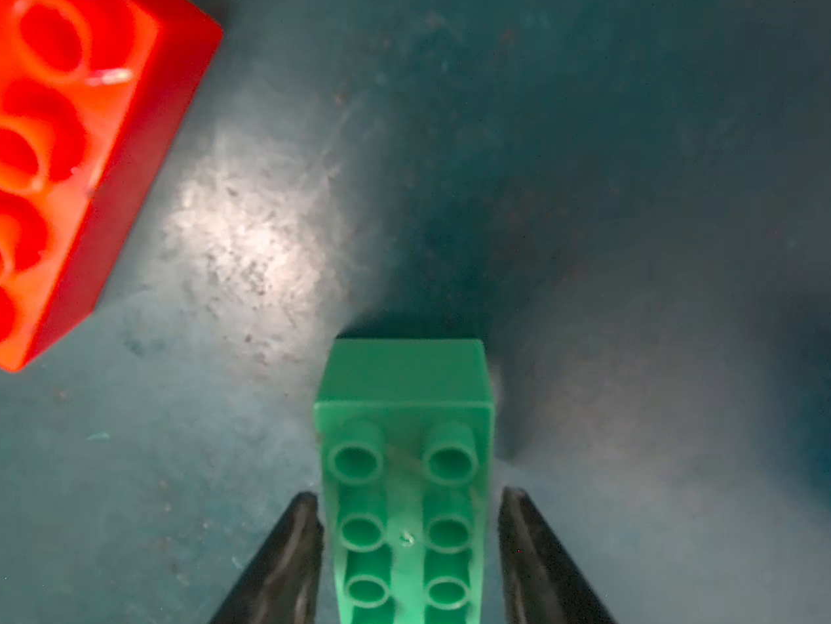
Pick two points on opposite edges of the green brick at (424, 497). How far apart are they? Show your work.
Physical size ≈ 3.1 cm
Opposite edges: (323, 497), (488, 498)
Apparent size = √((488 − 323)² + (498 − 497)²) = 165 px
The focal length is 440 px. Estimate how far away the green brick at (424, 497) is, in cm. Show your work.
Depth = focal length × physical size / apparent size = 440 × 3.1 / 165 = 8.3 cm
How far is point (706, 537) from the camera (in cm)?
11.7
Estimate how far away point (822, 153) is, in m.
0.080
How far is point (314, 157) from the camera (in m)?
0.084
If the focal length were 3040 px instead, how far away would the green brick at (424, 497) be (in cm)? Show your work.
Depth = focal length × physical size / apparent size = 3040 × 3.1 / 165 = 57.1 cm
